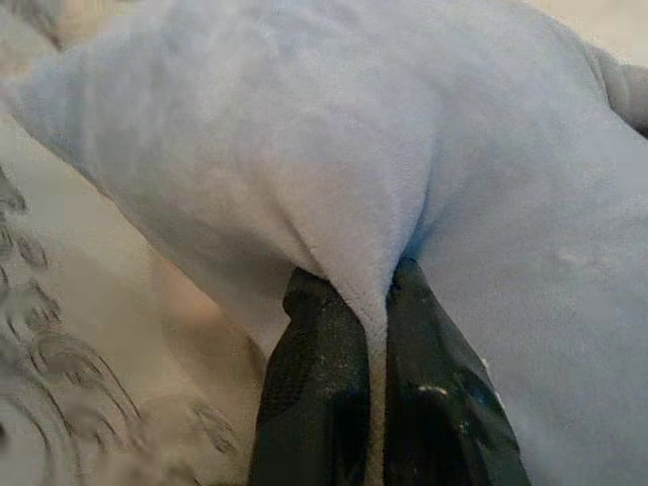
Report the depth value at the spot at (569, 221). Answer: 0.118 meters
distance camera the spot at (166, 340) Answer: 0.299 meters
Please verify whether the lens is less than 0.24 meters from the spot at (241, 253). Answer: Yes
